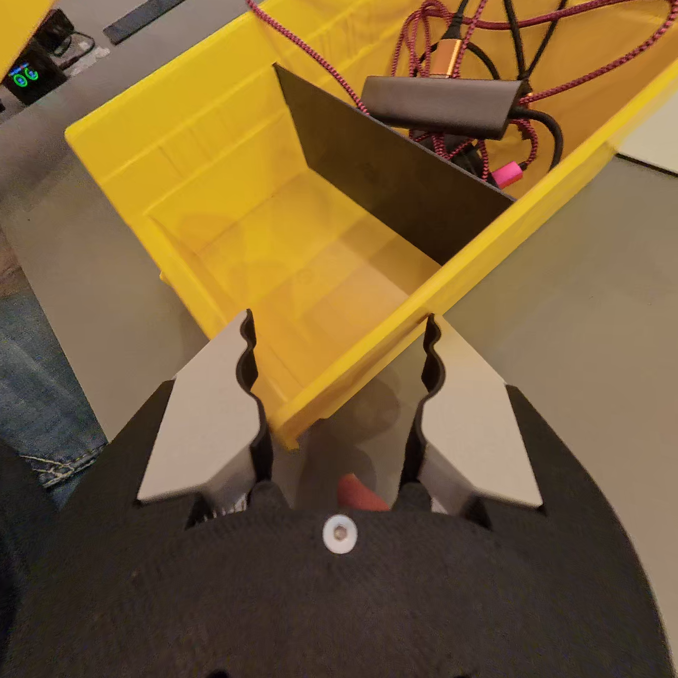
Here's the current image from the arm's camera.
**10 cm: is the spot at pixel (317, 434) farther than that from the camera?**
Yes.

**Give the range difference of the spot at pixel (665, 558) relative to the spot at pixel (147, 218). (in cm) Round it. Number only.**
-6

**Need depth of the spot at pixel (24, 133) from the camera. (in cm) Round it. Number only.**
38

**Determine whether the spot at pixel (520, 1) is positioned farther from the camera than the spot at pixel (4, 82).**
No.

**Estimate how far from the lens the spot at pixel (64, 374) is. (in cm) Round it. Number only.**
26

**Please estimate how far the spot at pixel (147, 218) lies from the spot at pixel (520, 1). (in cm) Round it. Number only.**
28

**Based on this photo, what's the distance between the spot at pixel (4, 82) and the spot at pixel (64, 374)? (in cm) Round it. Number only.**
47

